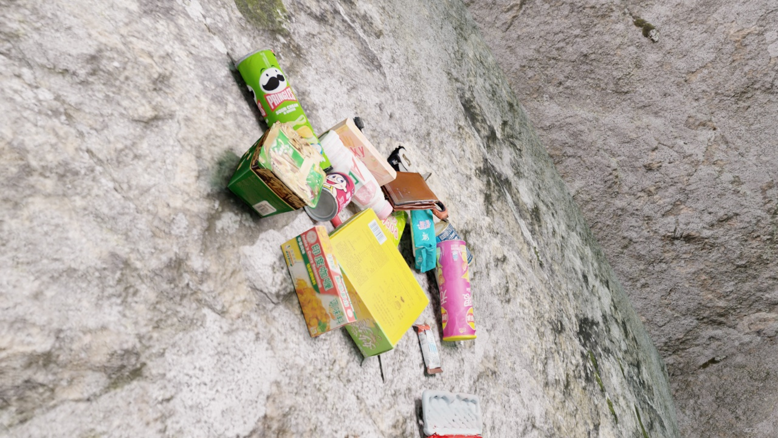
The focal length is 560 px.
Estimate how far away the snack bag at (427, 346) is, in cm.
110.0
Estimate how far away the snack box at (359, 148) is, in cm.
111.4
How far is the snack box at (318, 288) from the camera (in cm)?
86.1
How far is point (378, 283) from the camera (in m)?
0.925
